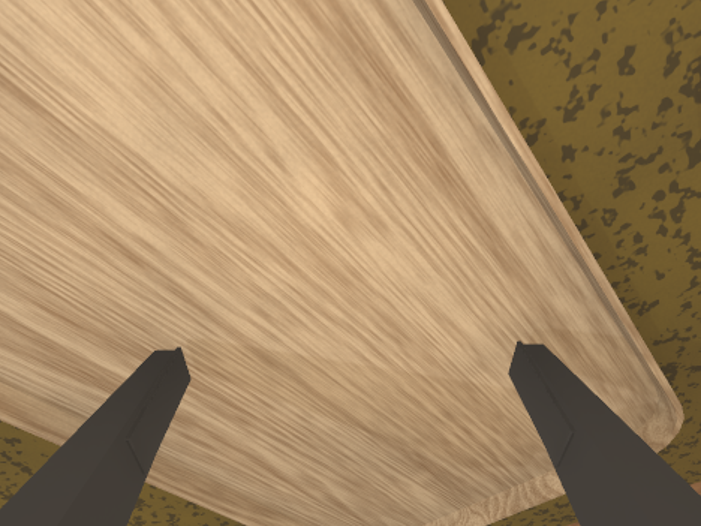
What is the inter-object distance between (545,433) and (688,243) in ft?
0.213

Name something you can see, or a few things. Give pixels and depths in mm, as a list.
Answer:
- tray (276, 245): 90 mm

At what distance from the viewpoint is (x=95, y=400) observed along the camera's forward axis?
0.116m

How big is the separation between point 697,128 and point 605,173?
2.0 cm

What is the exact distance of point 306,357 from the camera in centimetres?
11.0

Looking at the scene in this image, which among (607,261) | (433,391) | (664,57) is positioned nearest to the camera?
(664,57)

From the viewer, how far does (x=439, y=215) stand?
87 millimetres

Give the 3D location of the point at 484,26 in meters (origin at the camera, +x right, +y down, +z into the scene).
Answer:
(0.026, -0.046, 0.070)

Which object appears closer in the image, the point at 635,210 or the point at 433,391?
the point at 635,210

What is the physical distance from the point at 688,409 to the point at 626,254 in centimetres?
8.6

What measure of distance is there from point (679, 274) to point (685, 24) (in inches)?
2.59

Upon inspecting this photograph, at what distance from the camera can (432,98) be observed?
0.073 meters

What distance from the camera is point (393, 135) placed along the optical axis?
0.077 meters

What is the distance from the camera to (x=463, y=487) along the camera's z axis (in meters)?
0.154

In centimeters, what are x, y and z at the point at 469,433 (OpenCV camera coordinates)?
(4.4, 6.2, 13.4)

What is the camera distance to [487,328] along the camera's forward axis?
0.107m

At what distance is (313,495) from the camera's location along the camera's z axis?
0.152 meters
